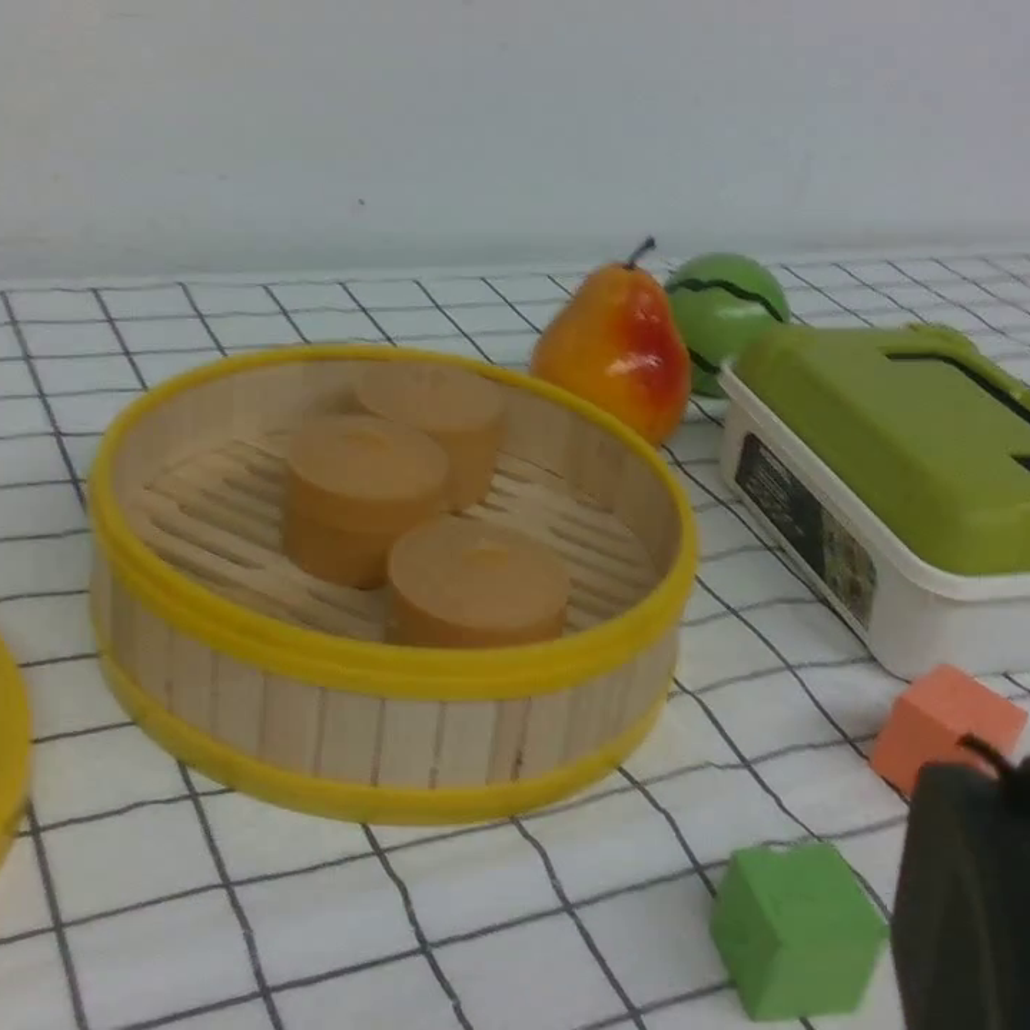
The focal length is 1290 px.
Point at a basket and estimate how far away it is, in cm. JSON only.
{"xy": [366, 731], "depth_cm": 39.4}
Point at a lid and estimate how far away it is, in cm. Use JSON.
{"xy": [977, 469], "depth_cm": 49.7}
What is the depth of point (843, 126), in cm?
92.4
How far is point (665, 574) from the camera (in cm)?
44.9
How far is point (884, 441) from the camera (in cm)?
51.6
